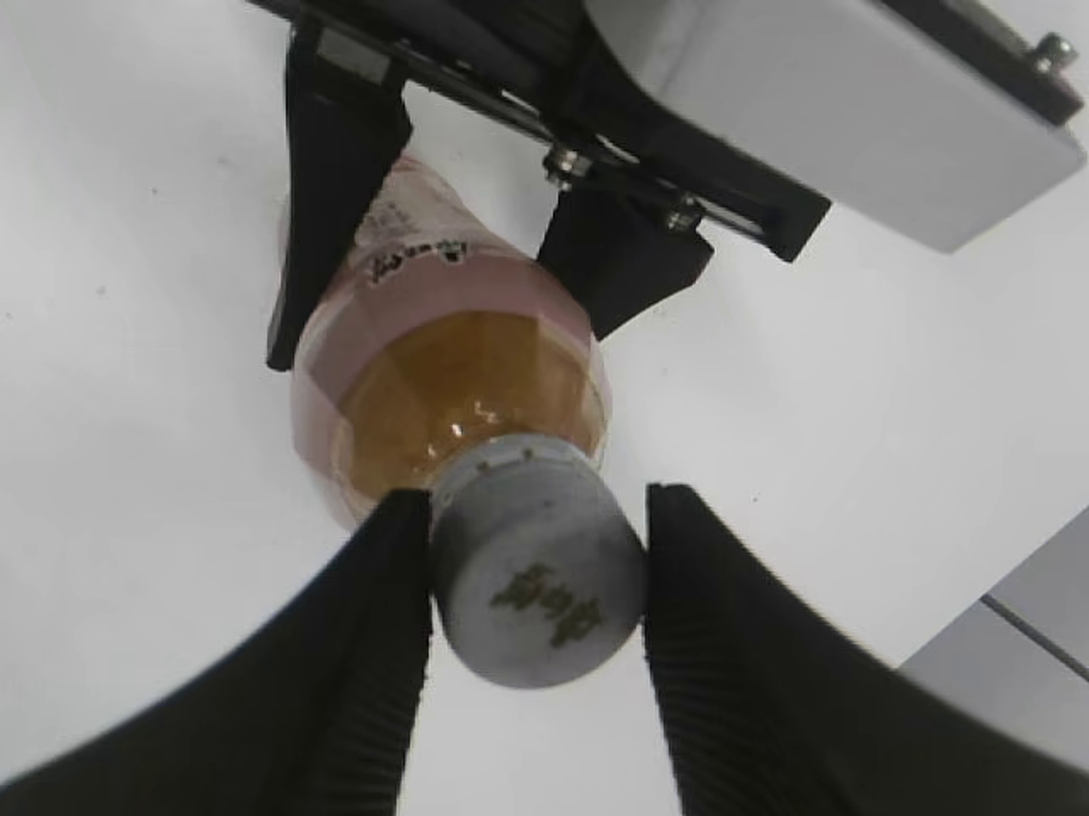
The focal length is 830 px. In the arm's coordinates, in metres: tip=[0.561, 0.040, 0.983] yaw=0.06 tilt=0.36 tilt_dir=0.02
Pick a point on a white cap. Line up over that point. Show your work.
White cap: at (540, 587)
Spot straight below the gripper: (540, 552)
Error right in the image ≈ -0.005 m
Error up in the image ≈ 0.005 m, ignoring height (the point only appears below the landing spot because of the viewpoint)
Image right, in the arm's axes = (cos(yaw), sin(yaw)) = (cos(0.06), sin(0.06)) = (0.998, 0.060)
Image up, in the arm's axes = (-sin(yaw), cos(yaw)) = (-0.060, 0.998)
Move = error right · image right + error up · image up = -0.005 · (0.998, 0.060) + 0.005 · (-0.060, 0.998) = (-0.005, 0.005) m
New position = tip + move = (0.561, 0.040) + (-0.005, 0.005) = (0.556, 0.045) m
Length of the move = √((-0.005)² + 0.005²) = 0.007 m
Lined up before the move (within 0.02 m)? 0.007 < 0.02, so yes
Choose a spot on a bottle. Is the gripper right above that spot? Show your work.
Bottle: at (461, 364)
Spot straight below the gripper: (540, 552)
Error right in the image ≈ -0.003 m
Error up in the image ≈ 0.020 m
Image right, in the arm's axes = (cos(yaw), sin(yaw)) = (cos(0.06), sin(0.06)) = (0.998, 0.060)
Image up, in the arm's axes = (-sin(yaw), cos(yaw)) = (-0.060, 0.998)
Move = error right · image right + error up · image up = -0.003 · (0.998, 0.060) + 0.020 · (-0.060, 0.998) = (-0.004, 0.020) m
New position = tip + move = (0.561, 0.040) + (-0.004, 0.020) = (0.557, 0.060) m
Length of the move = √((-0.004)² + 0.020²) = 0.02040 m
Lined up (within 0.02 m)? 0.02040 ≥ 0.02, so no
